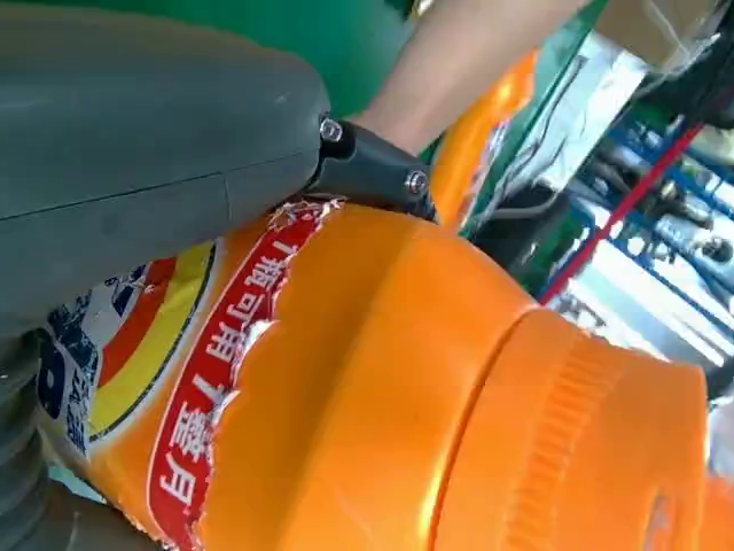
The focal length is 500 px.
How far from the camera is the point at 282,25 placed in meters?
0.334

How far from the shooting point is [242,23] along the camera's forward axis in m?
0.311

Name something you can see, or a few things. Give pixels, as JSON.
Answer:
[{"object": "bottle", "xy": [396, 380]}]

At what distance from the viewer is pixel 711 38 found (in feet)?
2.113

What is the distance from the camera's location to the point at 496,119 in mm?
523
